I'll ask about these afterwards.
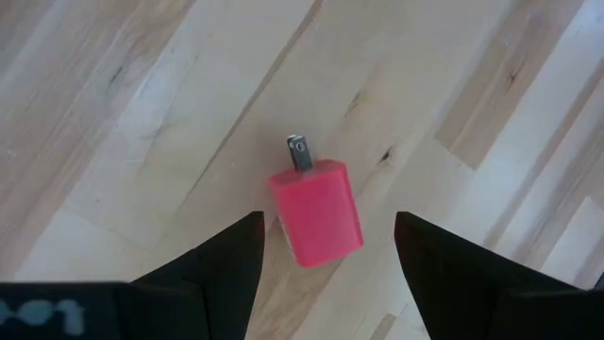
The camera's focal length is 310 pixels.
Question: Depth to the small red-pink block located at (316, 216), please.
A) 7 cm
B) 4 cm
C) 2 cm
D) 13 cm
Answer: D) 13 cm

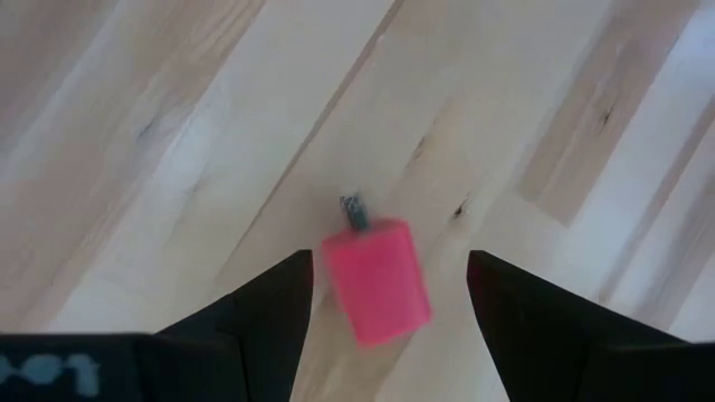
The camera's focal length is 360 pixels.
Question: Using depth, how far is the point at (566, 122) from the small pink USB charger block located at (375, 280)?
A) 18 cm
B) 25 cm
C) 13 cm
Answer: C) 13 cm

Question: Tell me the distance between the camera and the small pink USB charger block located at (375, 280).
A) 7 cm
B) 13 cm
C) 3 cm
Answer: B) 13 cm

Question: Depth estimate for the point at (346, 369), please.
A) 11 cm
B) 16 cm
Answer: B) 16 cm

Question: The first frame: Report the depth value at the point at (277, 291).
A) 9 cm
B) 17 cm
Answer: B) 17 cm

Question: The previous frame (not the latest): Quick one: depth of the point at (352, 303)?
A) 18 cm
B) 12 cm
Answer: A) 18 cm

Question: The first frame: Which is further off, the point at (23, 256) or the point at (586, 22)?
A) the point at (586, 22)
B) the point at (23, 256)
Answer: A) the point at (586, 22)

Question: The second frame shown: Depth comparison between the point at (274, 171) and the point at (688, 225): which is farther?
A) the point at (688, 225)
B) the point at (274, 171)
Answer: A) the point at (688, 225)

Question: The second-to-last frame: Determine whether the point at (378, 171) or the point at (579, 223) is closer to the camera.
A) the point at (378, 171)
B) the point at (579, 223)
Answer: A) the point at (378, 171)

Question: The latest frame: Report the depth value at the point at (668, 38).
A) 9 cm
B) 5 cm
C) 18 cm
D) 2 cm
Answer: C) 18 cm

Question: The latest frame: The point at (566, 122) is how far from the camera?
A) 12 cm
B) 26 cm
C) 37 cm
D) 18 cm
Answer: D) 18 cm

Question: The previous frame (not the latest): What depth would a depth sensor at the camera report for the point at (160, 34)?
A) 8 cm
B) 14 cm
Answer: B) 14 cm

